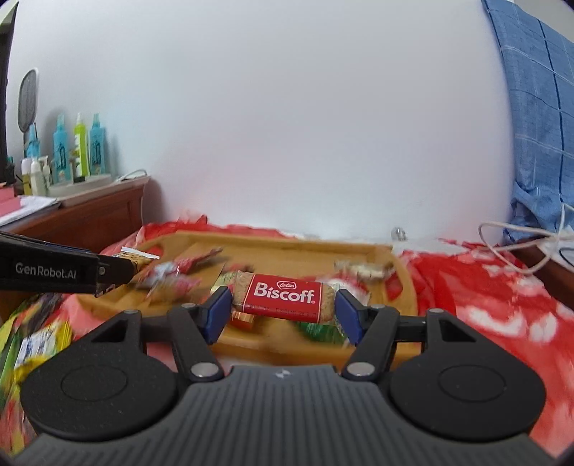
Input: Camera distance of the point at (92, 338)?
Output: 6.2 cm
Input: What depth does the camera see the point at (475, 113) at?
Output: 45.7 cm
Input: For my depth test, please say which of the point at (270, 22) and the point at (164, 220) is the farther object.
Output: the point at (164, 220)
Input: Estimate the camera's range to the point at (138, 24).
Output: 53.1 cm
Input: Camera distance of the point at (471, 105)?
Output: 45.4 cm
